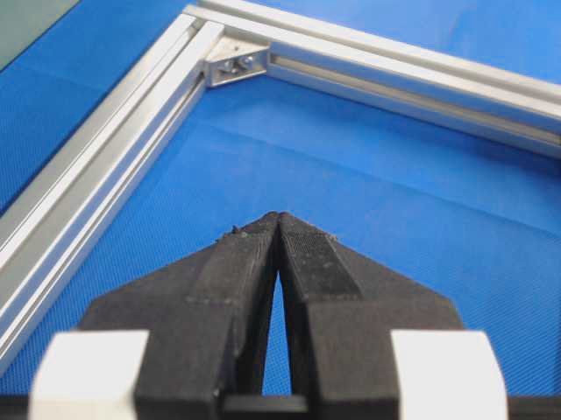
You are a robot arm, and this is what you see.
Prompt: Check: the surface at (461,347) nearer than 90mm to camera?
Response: yes

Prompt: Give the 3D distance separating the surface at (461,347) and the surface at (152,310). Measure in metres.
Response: ~0.040m

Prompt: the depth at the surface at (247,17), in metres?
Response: ~0.333m

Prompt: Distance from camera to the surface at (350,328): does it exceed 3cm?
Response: yes

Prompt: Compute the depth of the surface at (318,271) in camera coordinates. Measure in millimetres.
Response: ~96mm

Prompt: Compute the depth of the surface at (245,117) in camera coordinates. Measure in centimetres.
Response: ~31.3cm

